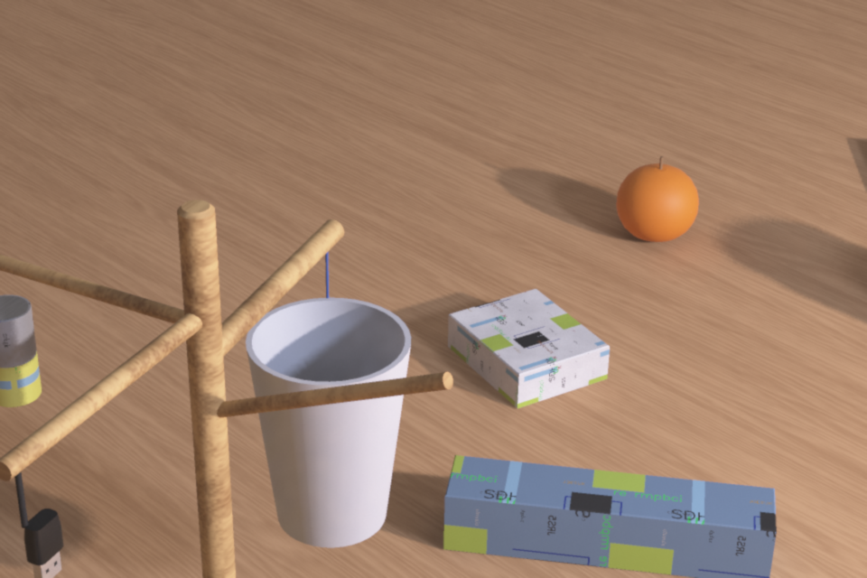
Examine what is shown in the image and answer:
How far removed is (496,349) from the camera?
109.3 cm

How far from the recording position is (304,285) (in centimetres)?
121.6

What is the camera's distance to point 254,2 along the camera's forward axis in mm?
1733

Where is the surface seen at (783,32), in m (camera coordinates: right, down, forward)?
(0.360, -0.264, 1.683)

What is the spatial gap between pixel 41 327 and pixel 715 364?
18.65 inches

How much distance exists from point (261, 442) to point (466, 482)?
16.3 centimetres

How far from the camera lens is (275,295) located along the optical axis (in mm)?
780

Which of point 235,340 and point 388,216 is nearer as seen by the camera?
point 235,340

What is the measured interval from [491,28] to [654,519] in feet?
2.819

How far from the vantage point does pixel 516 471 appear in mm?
953

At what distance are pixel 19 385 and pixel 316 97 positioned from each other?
0.754m

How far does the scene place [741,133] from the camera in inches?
57.67

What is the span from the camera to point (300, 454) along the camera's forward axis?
2.629 feet

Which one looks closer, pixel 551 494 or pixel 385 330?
pixel 385 330

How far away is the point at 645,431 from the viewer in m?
1.061

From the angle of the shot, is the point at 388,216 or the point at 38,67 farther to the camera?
the point at 38,67

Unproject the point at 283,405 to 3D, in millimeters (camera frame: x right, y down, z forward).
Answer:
(-67, 52, 732)
